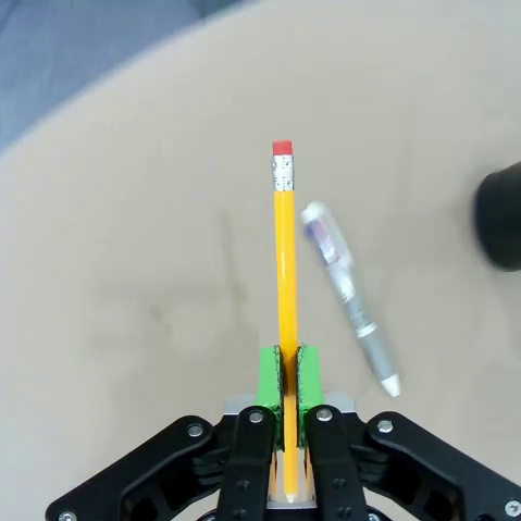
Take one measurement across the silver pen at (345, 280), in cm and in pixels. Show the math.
Physical size ≈ 14.5 cm
Opposite edges: (309, 204), (400, 393)
Size in the image = √((400 - 309)² + (393 - 204)²) = 210 px
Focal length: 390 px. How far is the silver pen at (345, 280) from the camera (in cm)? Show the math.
Distance = focal length × physical size / size in the image = 390 × 14.5 / 210 = 26.9 cm
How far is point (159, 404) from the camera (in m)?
0.249
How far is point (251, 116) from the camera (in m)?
0.263
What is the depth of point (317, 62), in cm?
26.8
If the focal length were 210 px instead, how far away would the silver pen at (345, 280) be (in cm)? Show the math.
Distance = focal length × physical size / size in the image = 210 × 14.5 / 210 = 14.5 cm
